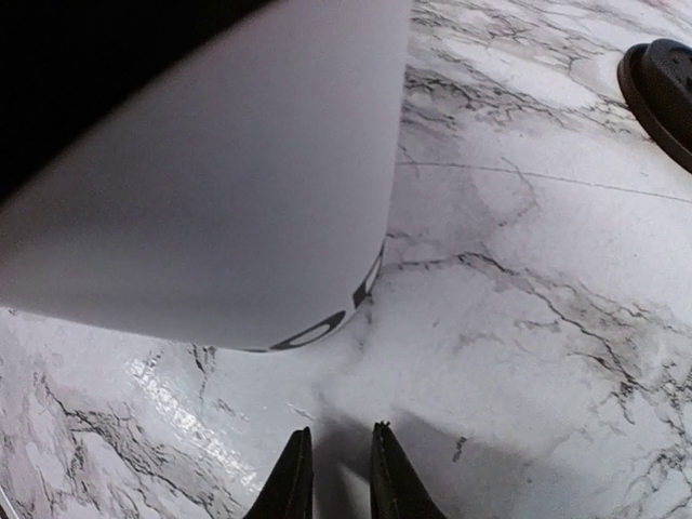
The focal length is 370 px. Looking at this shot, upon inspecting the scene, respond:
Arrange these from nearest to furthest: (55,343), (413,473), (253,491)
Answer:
(413,473) → (253,491) → (55,343)

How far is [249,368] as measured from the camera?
0.358 ft

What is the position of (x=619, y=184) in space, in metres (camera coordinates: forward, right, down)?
(0.113, 0.108, -0.028)

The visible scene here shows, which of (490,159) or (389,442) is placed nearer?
(389,442)

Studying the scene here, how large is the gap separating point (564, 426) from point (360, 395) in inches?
2.48

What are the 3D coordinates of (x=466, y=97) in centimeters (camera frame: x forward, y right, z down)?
(13.6, 5.3, -6.4)

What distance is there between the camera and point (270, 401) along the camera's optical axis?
4.10 inches

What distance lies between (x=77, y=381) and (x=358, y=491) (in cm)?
11.0

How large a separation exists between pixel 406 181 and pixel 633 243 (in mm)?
87

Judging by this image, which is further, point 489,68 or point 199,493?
point 489,68

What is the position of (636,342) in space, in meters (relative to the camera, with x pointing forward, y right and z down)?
(0.093, 0.098, 0.028)

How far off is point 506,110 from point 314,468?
0.477 feet

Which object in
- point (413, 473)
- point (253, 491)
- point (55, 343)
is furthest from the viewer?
point (55, 343)

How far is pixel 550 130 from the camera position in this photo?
0.13 m

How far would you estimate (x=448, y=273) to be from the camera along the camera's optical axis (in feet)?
0.37

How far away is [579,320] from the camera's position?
0.326 feet

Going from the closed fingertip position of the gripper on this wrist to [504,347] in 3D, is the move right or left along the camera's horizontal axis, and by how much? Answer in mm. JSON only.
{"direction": "right", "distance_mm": 48}

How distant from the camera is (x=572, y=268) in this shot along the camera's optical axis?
10.6 centimetres

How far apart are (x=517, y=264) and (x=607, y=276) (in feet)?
0.11

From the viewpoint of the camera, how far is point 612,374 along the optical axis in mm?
91

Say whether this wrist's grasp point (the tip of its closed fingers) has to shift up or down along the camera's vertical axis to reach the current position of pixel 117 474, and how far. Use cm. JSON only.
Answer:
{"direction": "down", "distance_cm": 2.4}

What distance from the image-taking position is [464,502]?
8.5cm

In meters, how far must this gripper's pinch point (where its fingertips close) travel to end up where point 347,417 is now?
0.009

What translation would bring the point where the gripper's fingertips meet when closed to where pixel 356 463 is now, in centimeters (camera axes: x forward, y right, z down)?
(0.1, 0.4, 0.7)

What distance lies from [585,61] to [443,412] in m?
0.17

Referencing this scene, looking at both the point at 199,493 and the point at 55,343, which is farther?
the point at 55,343

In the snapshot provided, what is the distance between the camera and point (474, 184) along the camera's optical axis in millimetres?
122
